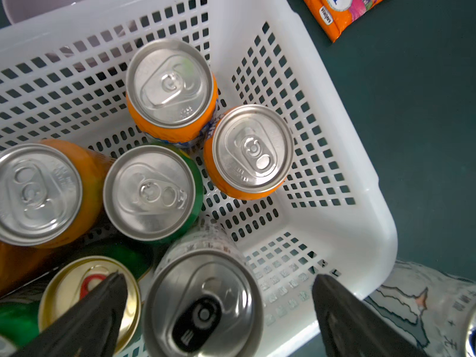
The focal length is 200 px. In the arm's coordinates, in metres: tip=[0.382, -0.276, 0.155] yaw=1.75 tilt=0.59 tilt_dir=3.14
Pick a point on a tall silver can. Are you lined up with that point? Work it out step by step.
Tall silver can: at (204, 303)
Where the gripper would land: (220, 285)
Offset right in the picture ≈ -0.008 m
Offset up in the picture ≈ -0.005 m
Picture right, in the arm's axes = (cos(yaw), sin(yaw)) = (cos(1.75), sin(1.75)) = (-0.178, 0.984)
Picture up, in the arm's axes = (-sin(yaw), cos(yaw)) = (-0.984, -0.178)
Move = offset right × picture right + offset up × picture up = -0.008 × (-0.178, 0.984) + (-0.005) × (-0.984, -0.178) = (0.006, -0.007) m
New position = tip + move = (0.382, -0.276) + (0.006, -0.007) = (0.388, -0.283) m
Distance to move = √(0.006² + (-0.007)²) = 0.009 m
Lined up (within 0.02 m)? 0.009 < 0.02, so yes
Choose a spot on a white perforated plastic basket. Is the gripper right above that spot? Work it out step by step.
White perforated plastic basket: at (29, 83)
Where the gripper would land: (220, 285)
Offset right in the picture ≈ -0.141 m
Offset up in the picture ≈ 0.122 m
Picture right, in the arm's axes = (cos(yaw), sin(yaw)) = (cos(1.75), sin(1.75)) = (-0.178, 0.984)
Picture up, in the arm's axes = (-sin(yaw), cos(yaw)) = (-0.984, -0.178)
Move = offset right × picture right + offset up × picture up = -0.141 × (-0.178, 0.984) + 0.122 × (-0.984, -0.178) = (-0.095, -0.160) m
New position = tip + move = (0.382, -0.276) + (-0.095, -0.160) = (0.287, -0.436) m
Distance to move = √((-0.095)² + (-0.160)²) = 0.186 m
Lined up (within 0.02 m)? 0.186 ≥ 0.02, so no
